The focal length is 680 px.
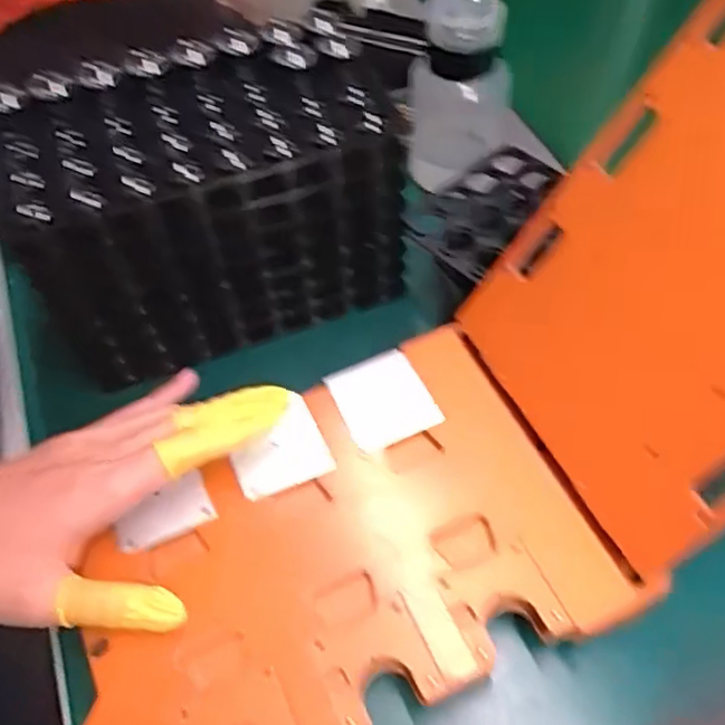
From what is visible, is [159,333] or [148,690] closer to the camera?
[148,690]

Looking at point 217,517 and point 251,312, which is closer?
point 217,517

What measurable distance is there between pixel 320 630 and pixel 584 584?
117 millimetres

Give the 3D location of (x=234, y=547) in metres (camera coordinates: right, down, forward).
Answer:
(-0.060, 0.087, 0.315)

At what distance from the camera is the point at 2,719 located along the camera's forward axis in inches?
18.18

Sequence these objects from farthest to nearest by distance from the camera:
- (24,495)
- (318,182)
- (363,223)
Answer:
(363,223)
(318,182)
(24,495)

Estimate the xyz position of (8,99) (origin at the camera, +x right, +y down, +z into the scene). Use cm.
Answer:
(-17.1, -12.6, 34.9)

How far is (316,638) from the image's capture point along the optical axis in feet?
0.936

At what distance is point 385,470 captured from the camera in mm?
332

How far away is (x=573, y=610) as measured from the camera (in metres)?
0.282

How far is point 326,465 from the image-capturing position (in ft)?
1.095

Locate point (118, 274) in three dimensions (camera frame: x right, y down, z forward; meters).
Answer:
(-0.122, -0.043, 0.353)

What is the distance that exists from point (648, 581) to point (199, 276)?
0.872 ft

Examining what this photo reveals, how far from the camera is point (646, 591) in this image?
283 millimetres

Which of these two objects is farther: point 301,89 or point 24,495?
point 301,89

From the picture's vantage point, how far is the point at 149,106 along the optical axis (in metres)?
0.357

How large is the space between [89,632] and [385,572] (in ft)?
0.426

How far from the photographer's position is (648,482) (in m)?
0.278

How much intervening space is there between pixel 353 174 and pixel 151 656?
9.55 inches

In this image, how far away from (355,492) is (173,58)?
0.238 meters

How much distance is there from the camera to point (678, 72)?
285mm

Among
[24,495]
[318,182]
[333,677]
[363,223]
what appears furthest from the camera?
[363,223]

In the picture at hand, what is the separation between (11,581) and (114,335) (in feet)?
0.477
